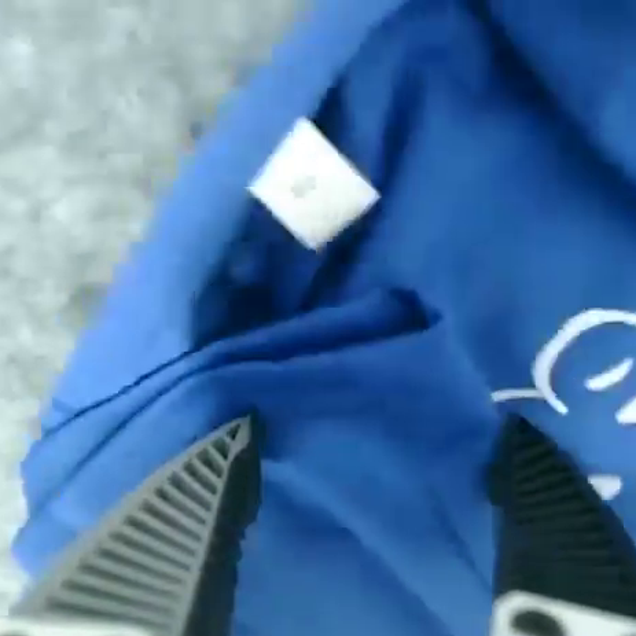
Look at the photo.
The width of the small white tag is 2.0 centimeters.
